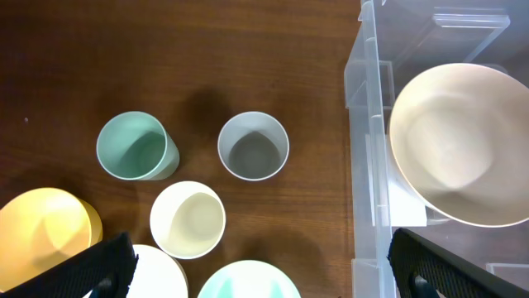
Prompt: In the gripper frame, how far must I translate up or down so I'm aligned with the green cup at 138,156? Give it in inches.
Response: down: 3.7 inches

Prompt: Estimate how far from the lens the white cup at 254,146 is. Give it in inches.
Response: 14.8 inches

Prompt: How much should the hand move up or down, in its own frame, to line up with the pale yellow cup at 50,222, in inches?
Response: down: 6.5 inches

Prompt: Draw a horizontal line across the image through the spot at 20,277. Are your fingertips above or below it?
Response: above

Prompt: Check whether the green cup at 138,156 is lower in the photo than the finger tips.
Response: no

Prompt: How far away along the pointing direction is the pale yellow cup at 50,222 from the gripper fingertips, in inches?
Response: 7.8 inches

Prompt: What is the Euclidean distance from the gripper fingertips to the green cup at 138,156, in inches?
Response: 12.5 inches

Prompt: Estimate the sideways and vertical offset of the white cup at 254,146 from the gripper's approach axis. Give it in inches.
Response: left: 0.6 inches, down: 3.5 inches

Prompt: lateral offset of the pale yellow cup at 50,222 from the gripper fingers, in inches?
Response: left: 11.0 inches

